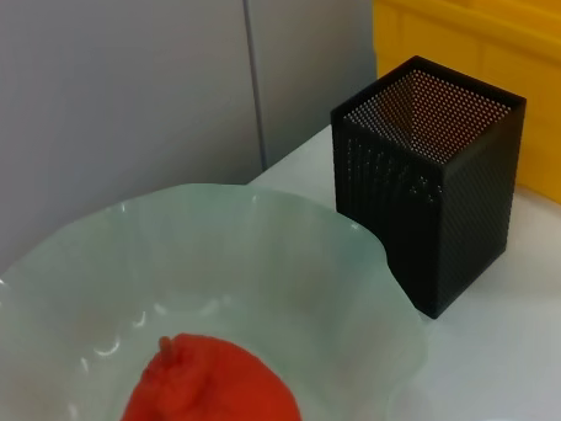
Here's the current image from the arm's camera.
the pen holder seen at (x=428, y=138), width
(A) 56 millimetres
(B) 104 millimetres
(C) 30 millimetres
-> (B)
